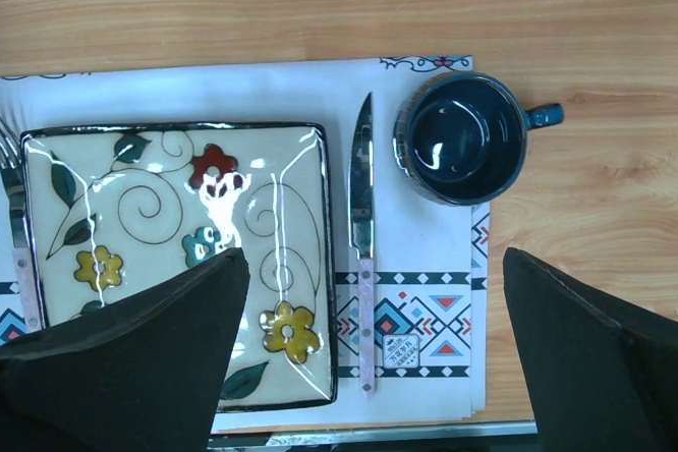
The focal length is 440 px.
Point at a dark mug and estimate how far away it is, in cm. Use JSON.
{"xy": [463, 138], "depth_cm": 30.5}
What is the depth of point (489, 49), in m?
0.310
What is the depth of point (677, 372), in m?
0.063
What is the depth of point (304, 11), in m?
0.305
